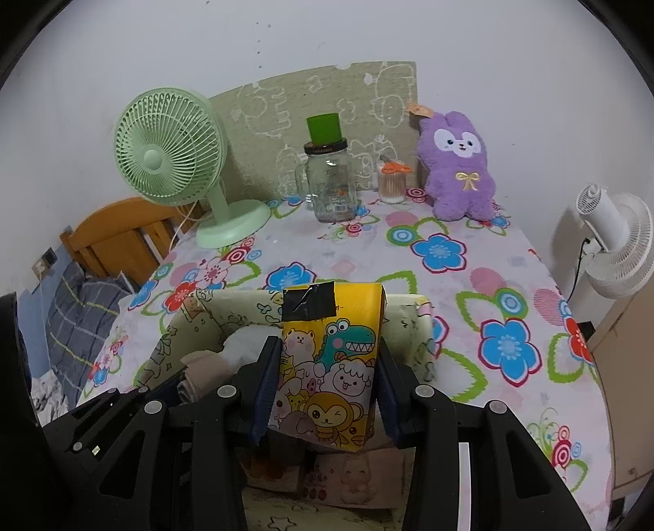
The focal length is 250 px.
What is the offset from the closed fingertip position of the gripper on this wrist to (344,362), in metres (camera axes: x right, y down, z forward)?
(0.007, -0.002, -0.029)

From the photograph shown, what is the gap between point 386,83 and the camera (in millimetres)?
365

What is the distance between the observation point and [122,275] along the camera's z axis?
776 millimetres

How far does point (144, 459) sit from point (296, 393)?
7.5 centimetres

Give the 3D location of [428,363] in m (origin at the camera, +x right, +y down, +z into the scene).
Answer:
(0.056, 0.045, 0.123)

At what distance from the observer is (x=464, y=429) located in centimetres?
6.2

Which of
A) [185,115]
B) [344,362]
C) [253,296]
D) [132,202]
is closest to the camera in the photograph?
[344,362]

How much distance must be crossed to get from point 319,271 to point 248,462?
25.9 centimetres

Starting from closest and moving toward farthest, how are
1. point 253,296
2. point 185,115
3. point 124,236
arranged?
point 253,296 < point 185,115 < point 124,236

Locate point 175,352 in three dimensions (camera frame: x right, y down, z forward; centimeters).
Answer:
(-12.1, 5.9, 17.3)

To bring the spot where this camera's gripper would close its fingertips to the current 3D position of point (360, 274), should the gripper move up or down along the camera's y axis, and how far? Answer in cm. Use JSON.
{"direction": "up", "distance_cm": 4.4}

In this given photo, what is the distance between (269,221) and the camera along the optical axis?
19.32 inches

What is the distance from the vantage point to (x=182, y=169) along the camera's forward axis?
314 mm

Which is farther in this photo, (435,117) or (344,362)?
(435,117)

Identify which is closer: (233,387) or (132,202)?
(233,387)

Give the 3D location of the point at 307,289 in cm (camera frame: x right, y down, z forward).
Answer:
(-0.9, 0.5, 12.1)

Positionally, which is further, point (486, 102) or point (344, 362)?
point (486, 102)

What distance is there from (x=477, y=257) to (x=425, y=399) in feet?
1.026

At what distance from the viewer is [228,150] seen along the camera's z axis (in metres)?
0.500

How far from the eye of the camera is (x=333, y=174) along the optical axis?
38.3cm

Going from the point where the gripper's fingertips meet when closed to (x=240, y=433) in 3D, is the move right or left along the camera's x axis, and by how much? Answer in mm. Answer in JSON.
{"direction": "left", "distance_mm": 27}

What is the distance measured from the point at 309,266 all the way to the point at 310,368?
261 mm

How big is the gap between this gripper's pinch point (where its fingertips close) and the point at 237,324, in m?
0.111

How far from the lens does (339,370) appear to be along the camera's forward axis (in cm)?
10.0

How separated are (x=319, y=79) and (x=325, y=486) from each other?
587 millimetres

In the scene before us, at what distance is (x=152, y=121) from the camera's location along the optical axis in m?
0.249

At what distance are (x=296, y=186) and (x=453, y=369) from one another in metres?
0.493
